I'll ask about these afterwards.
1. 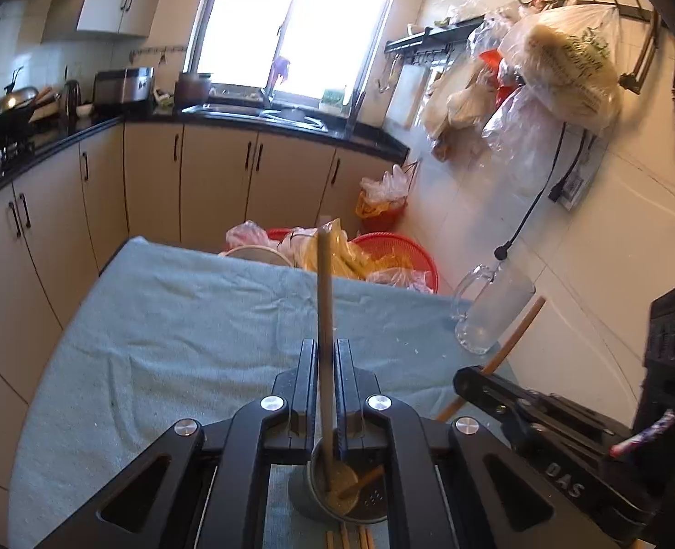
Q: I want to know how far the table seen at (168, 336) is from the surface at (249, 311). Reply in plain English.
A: Approximately 11.9 centimeters.
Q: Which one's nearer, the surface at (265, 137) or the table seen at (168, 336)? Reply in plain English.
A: Should be the table seen at (168, 336).
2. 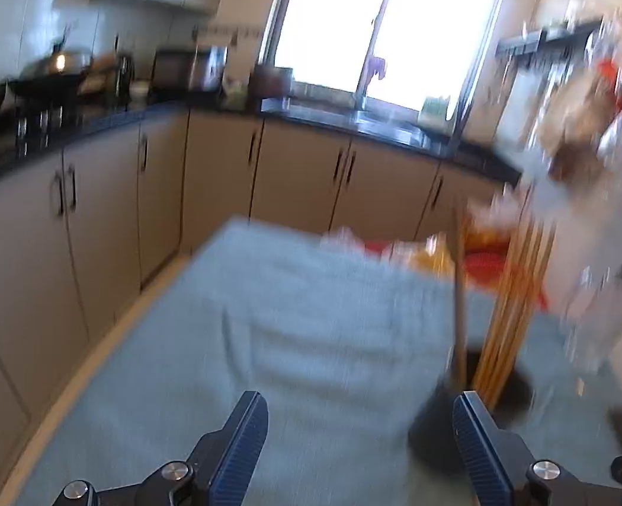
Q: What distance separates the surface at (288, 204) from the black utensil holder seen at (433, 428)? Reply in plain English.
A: The distance is about 139.9 centimeters.
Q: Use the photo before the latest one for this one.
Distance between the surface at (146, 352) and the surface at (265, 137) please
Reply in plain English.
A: Roughly 114.4 centimeters in a straight line.
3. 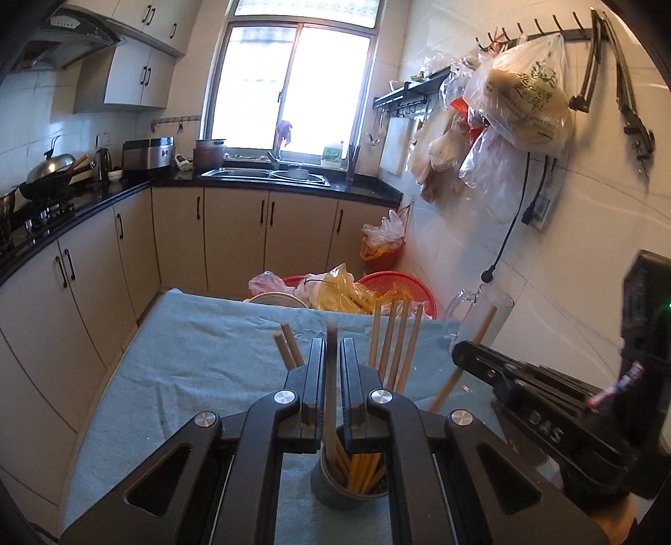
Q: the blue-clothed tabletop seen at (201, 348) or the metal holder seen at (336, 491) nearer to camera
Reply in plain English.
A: I'd say the metal holder.
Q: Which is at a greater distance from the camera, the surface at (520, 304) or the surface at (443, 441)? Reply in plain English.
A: I'd go with the surface at (520, 304).
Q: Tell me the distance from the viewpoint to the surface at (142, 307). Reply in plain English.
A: Around 122.5 centimeters.
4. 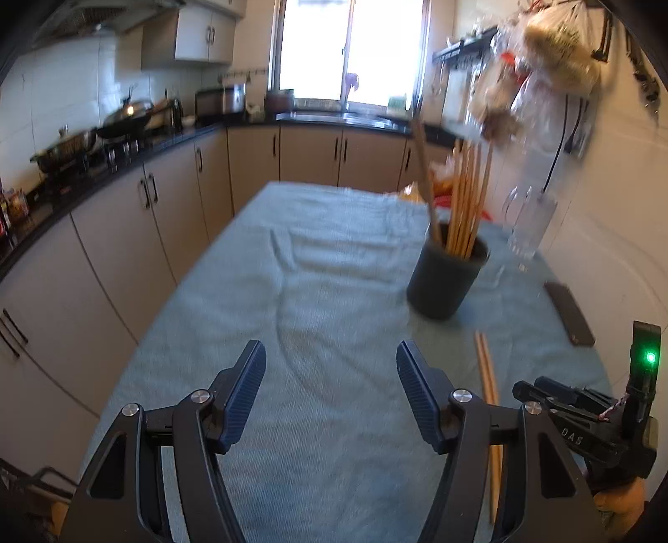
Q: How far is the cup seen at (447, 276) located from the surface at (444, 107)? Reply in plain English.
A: Somewhere around 177.2 centimeters.
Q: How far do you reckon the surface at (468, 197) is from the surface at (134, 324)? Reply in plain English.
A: approx 119.4 centimeters
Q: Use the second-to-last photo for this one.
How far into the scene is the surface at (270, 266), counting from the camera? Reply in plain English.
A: 148.9 centimeters or so.
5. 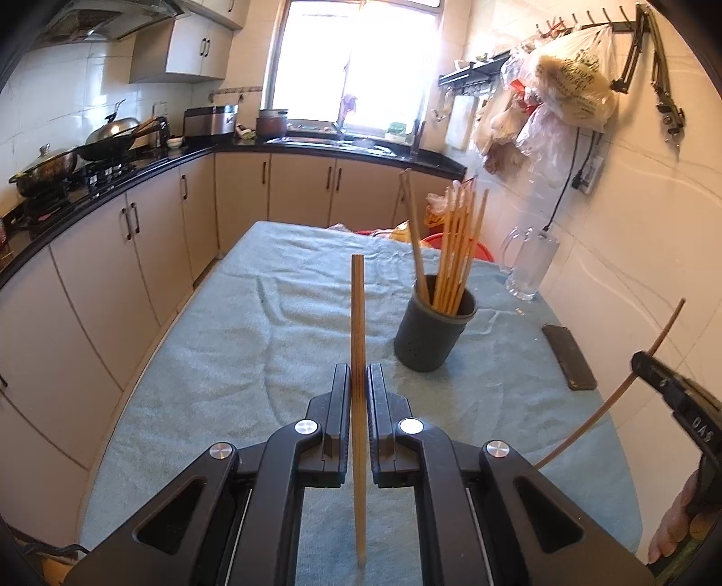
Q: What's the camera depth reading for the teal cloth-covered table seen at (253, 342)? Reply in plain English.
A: 33.1 centimeters, roughly.
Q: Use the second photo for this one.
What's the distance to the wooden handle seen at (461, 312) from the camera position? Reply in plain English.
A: Maybe 25.0 centimeters.
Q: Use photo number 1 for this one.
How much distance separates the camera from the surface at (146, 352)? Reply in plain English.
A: It's roughly 26.6 centimeters from the lens.
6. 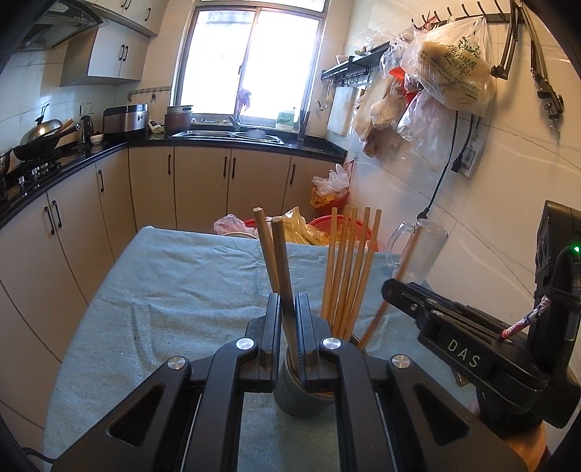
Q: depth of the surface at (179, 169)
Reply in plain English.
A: Roughly 124.3 centimeters.
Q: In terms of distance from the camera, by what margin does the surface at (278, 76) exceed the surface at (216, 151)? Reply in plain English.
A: Close to 27.9 centimeters.
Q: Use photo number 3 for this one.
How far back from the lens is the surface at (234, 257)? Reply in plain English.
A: 143.4 centimeters, roughly.
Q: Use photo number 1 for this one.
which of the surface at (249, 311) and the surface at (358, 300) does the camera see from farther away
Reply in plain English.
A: The surface at (358, 300) is the farther one.
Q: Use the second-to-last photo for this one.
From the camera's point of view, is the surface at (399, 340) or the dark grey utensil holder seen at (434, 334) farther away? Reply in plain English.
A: Probably the surface at (399, 340).
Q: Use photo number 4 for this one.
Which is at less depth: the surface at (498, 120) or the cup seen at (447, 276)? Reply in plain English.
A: The cup seen at (447, 276), it seems.
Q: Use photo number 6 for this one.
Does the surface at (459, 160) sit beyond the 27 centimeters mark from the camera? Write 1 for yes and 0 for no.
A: 1
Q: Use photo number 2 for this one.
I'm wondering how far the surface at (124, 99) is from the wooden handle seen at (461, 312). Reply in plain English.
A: roughly 166.3 centimeters
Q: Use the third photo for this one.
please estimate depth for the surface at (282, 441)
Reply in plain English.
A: Estimated at 6.5 centimeters.
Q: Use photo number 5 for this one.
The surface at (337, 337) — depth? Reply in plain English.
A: Roughly 36.9 centimeters.
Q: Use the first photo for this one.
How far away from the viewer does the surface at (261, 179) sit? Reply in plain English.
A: About 127.7 centimeters from the camera.
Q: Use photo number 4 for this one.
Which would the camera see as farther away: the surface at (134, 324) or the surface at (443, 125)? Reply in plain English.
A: the surface at (443, 125)
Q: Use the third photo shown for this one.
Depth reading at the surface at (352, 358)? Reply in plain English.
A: It's about 10.5 centimeters away.
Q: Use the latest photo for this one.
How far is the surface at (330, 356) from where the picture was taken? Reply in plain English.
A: It's 7.3 centimeters away.
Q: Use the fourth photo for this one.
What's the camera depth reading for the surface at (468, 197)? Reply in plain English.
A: About 28.0 centimeters.
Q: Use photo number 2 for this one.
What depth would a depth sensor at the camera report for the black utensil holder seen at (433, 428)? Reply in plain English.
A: About 26.2 centimeters from the camera.
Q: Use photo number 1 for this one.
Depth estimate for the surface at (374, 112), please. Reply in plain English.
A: The surface at (374, 112) sits about 156.2 centimeters away.
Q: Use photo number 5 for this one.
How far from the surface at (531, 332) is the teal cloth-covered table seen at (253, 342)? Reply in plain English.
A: roughly 48.1 centimeters
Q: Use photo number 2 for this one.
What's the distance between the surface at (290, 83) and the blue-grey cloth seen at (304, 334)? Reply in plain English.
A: About 168.5 centimeters, straight-line.
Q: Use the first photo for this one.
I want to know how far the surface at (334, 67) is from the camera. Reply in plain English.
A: 146.5 centimeters from the camera.
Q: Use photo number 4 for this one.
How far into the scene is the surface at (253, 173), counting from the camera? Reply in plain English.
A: Roughly 151.0 centimeters.
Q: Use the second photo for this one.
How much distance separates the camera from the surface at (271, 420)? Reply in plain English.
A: It's 29.8 centimeters away.
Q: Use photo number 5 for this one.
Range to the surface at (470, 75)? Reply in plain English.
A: That's 101.3 centimeters.
